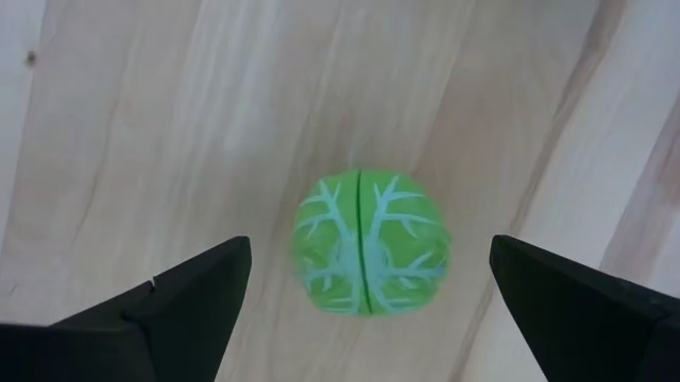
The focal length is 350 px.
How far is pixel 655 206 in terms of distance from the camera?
0.141 meters

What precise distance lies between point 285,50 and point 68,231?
10.2 cm

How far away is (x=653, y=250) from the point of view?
0.473ft

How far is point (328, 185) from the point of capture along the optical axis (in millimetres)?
104

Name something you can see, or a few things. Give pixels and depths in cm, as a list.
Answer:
- light green round produce (372, 246): 9.3 cm

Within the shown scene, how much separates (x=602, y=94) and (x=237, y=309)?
0.518 feet

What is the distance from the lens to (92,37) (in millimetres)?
115

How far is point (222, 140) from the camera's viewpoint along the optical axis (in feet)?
0.405

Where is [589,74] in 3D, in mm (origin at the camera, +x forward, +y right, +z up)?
(135, 98, 48)

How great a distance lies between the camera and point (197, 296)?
2.97 inches

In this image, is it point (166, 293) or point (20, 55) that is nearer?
point (166, 293)

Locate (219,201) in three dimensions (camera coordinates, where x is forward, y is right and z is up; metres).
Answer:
(0.126, -0.045, -0.003)

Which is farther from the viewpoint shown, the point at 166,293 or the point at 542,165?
the point at 542,165

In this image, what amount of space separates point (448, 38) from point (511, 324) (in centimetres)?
11.9

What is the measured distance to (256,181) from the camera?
12.7 cm

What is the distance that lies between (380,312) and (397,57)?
0.296 feet

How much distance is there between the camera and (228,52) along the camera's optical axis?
0.392ft

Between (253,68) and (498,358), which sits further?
(498,358)
